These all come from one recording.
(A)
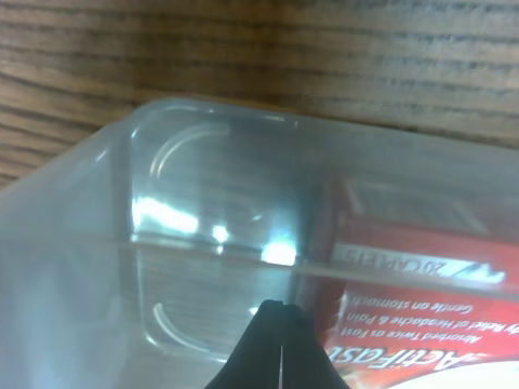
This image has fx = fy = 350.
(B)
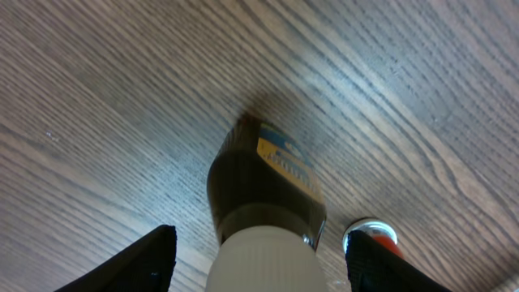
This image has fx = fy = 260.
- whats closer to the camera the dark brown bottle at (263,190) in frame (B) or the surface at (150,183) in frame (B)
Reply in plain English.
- The dark brown bottle at (263,190) in frame (B) is nearer the lens.
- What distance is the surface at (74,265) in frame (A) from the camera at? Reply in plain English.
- It's 13.1 centimetres away.
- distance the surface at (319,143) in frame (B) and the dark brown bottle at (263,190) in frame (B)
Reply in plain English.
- About 8.2 centimetres.
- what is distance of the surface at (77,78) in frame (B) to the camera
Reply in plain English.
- 14.9 centimetres from the camera.
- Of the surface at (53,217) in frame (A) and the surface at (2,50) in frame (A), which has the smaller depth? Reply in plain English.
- The surface at (2,50) in frame (A) is in front.
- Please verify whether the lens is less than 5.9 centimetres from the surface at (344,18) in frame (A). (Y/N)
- N
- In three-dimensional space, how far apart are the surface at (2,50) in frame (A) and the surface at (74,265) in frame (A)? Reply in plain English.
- roughly 7.3 centimetres
